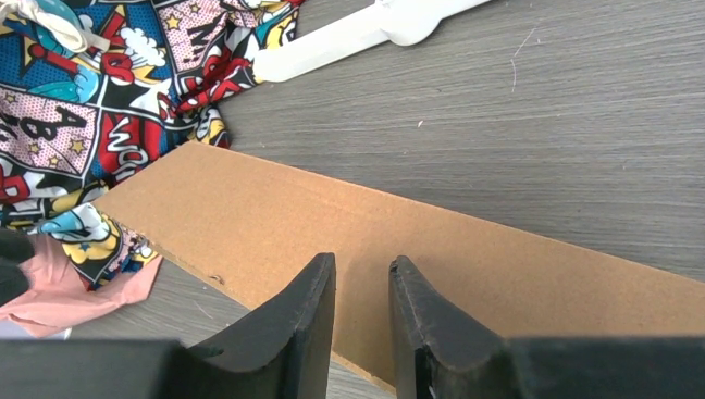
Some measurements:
**Question:** Check which of the surface at 11,377 and the surface at 533,125 is farther from the camera.
**Answer:** The surface at 533,125

**Question:** Check which of the surface at 57,269 and the surface at 528,42 is farther from the camera.
**Answer:** The surface at 57,269

**Question:** Check which of the surface at 361,208 and the surface at 190,279 is farther from the camera.
**Answer:** The surface at 190,279

